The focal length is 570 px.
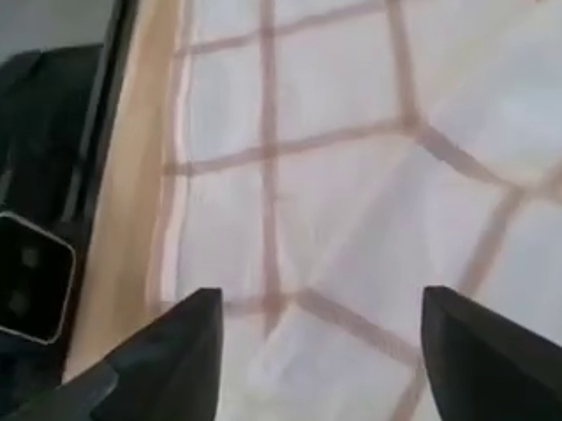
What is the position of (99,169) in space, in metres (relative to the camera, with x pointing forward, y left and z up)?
(0.269, 0.085, 0.019)

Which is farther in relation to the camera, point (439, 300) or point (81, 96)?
point (81, 96)

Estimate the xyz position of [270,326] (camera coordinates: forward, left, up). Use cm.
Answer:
(20.1, 0.4, -4.1)

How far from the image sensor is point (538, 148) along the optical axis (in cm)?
19.2

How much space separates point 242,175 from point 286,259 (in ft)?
0.146

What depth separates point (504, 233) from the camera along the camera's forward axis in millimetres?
184

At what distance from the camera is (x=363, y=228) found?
0.669 feet

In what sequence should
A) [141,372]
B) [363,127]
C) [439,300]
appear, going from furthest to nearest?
[363,127], [439,300], [141,372]

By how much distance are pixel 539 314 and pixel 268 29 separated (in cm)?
17.1

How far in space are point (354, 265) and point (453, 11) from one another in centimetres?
11.1

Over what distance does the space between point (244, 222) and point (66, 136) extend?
122 mm

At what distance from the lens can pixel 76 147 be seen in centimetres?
28.1

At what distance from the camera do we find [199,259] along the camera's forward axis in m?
0.225

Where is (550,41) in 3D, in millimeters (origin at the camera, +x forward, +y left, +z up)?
(207, -97, 61)

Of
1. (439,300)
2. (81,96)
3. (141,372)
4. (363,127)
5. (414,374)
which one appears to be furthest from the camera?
(81,96)

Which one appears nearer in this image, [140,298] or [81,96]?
[140,298]

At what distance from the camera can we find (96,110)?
11.40 inches

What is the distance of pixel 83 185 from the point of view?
0.268m

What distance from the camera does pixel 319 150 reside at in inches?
8.88

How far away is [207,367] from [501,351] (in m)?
0.043

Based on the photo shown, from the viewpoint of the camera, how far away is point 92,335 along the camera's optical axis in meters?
0.229

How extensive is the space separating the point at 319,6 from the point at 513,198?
0.418 ft
